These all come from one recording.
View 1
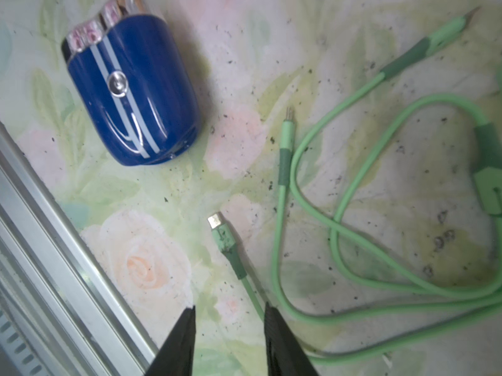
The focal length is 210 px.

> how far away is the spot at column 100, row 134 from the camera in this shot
Roughly 9.8 cm.
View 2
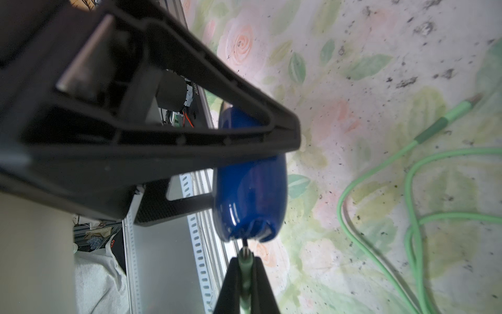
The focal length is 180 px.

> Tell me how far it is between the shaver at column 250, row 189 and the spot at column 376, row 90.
Roughly 14.9 cm.
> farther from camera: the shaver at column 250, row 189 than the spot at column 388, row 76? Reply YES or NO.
NO.
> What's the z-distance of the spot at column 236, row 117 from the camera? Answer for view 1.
Roughly 12.1 cm.
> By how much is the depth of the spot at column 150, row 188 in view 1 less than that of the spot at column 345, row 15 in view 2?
3.6 cm.
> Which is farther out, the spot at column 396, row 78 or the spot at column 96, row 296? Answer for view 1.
The spot at column 96, row 296.
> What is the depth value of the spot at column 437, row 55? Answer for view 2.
Roughly 12.6 cm.
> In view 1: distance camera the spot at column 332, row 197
Roughly 12.1 cm.
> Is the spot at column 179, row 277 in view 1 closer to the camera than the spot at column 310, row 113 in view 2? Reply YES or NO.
YES.
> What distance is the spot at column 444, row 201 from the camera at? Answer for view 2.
Roughly 12.2 cm.
